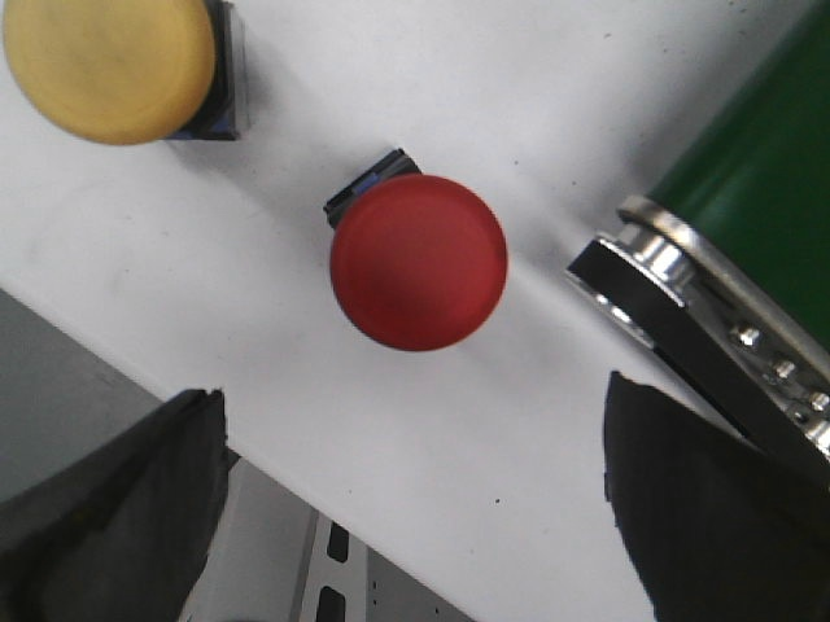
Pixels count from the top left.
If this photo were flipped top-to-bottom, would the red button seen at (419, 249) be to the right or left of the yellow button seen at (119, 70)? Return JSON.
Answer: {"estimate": "right"}
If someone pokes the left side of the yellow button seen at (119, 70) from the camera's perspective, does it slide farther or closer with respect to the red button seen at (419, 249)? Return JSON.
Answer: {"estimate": "closer"}
